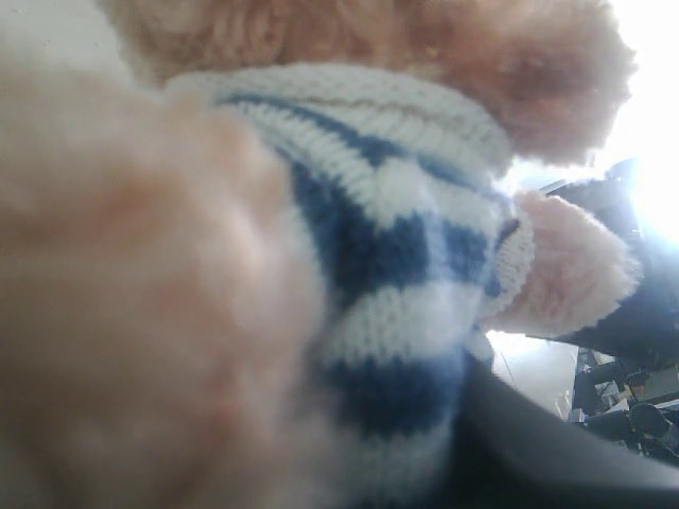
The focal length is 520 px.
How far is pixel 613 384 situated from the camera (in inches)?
65.60

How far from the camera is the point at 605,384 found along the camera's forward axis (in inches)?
65.90
